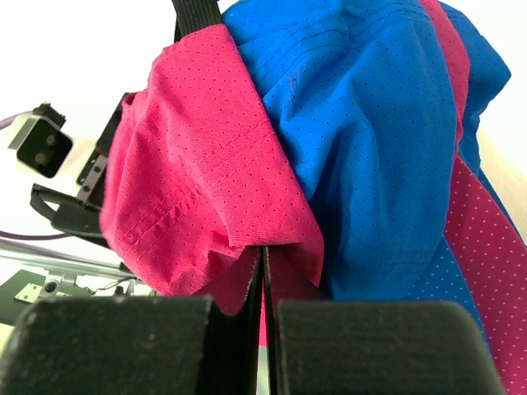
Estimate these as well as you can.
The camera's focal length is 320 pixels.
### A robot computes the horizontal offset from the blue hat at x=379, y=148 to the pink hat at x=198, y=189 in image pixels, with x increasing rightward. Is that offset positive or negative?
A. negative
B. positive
A.

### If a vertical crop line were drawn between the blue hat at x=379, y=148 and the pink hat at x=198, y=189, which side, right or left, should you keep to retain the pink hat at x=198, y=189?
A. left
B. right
A.

